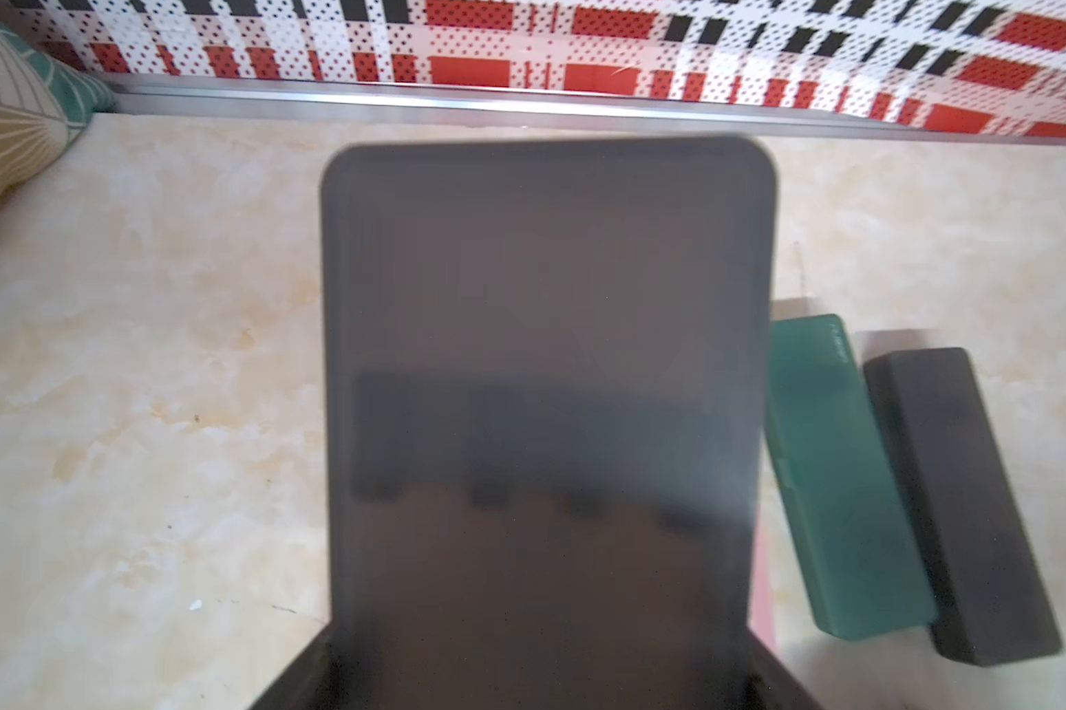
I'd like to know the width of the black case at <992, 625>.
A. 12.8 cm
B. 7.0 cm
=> B.
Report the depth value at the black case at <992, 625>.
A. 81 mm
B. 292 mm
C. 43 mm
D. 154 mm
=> B.
